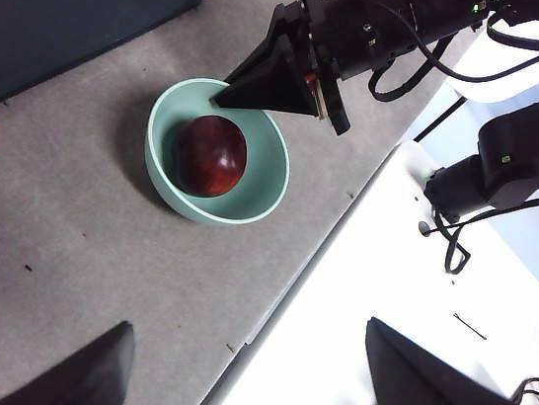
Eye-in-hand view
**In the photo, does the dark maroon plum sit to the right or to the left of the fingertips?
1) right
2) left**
2)

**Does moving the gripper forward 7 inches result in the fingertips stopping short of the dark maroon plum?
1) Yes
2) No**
1)

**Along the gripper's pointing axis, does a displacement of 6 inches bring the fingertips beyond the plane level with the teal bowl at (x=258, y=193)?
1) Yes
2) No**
2)

